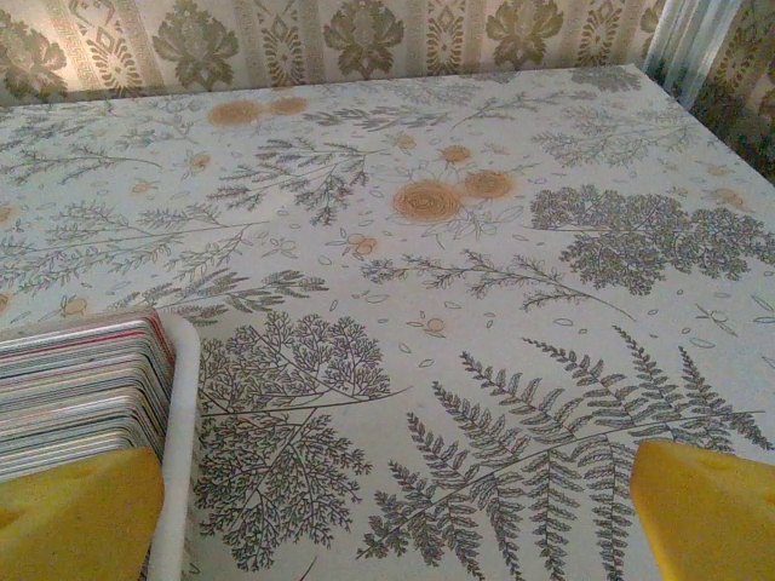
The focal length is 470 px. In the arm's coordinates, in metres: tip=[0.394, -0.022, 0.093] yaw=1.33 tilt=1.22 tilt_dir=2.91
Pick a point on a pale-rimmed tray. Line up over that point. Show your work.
Pale-rimmed tray: at (184, 398)
Going straight down, the gripper lands at: (401, 576)
Error right in the image ≈ -0.065 m
Error up in the image ≈ 0.040 m
Image right, in the arm's axes = (cos(yaw), sin(yaw)) = (cos(1.33), sin(1.33)) = (0.238, 0.971)
Image up, in the arm's axes = (-sin(yaw), cos(yaw)) = (-0.971, 0.238)
Move = error right × image right + error up × image up = -0.065 × (0.238, 0.971) + 0.040 × (-0.971, 0.238) = (-0.054, -0.054) m
Goal = tip + move = (0.394, -0.022) + (-0.054, -0.054) = (0.340, -0.076) m
Length of the move = √((-0.054)² + (-0.054)²) = 0.076 m
Lined up already (within 0.02 m)? 0.076 ≥ 0.02, so no
